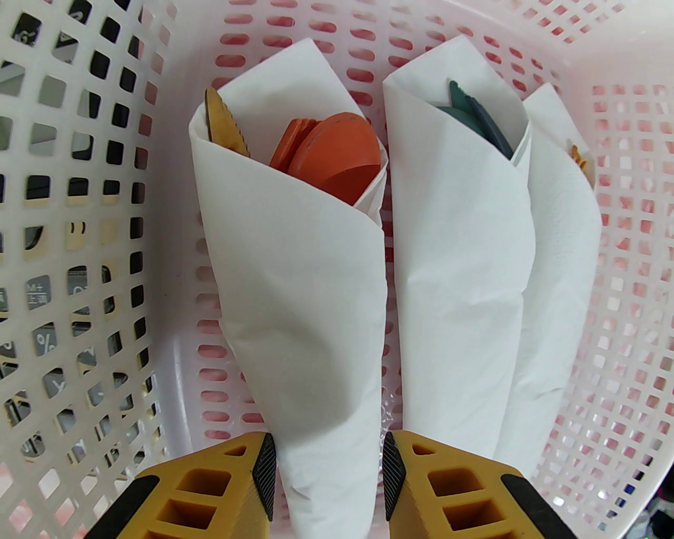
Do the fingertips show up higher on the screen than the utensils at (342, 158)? no
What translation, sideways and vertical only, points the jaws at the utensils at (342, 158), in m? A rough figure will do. 0.01m right, 0.07m up
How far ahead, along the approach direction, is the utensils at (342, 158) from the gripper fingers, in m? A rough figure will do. about 0.03m
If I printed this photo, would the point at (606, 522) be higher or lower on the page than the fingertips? lower
